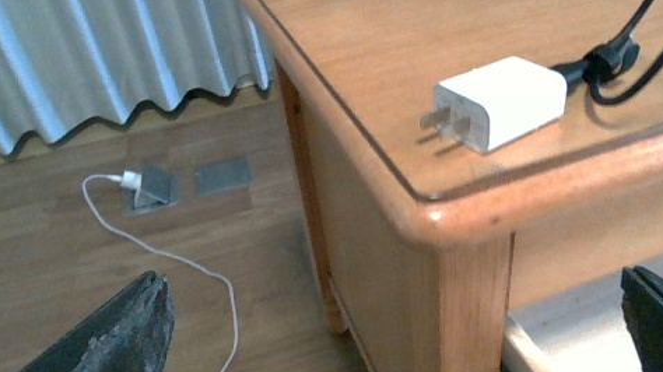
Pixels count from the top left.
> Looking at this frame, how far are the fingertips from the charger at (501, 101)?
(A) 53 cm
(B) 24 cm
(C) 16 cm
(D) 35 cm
(C) 16 cm
